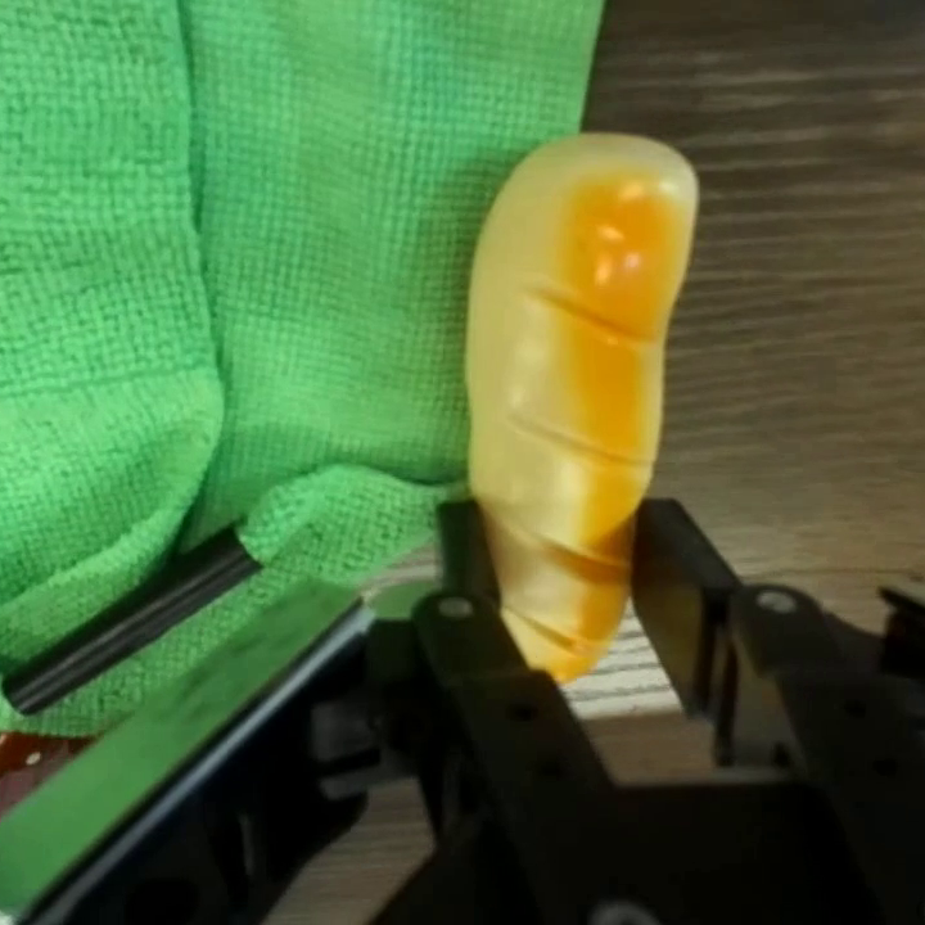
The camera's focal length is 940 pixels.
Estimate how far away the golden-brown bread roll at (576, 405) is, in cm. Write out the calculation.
Real size ≈ 3.1 cm
Edge pixels: (467, 388), (661, 420)
Apparent size = √((661 - 467)² + (420 - 388)²) = 197 px
Distance = focal length · real size / apparent size = 940 · 3.1 / 197 = 14.8 cm
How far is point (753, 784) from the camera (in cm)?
9.6
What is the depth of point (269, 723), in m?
0.102
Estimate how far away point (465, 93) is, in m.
0.143
